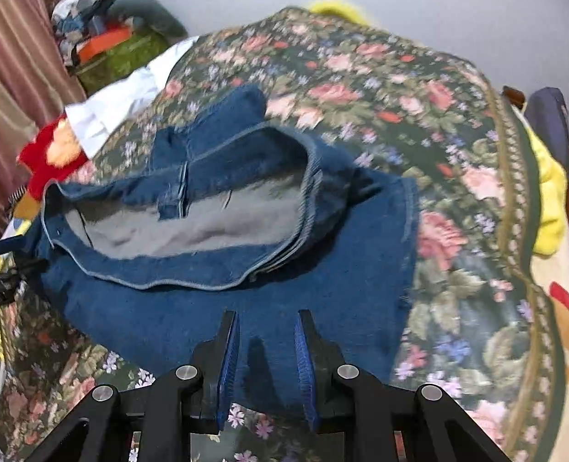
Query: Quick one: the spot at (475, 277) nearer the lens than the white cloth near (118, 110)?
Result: Yes
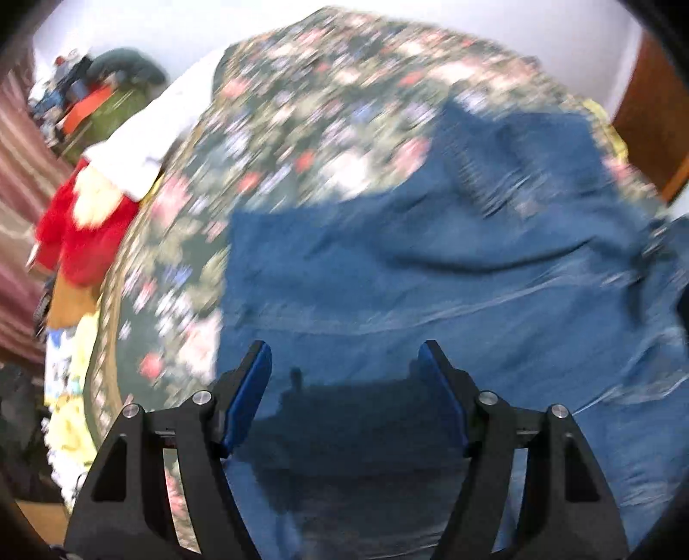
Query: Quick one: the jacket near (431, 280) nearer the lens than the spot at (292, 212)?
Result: Yes
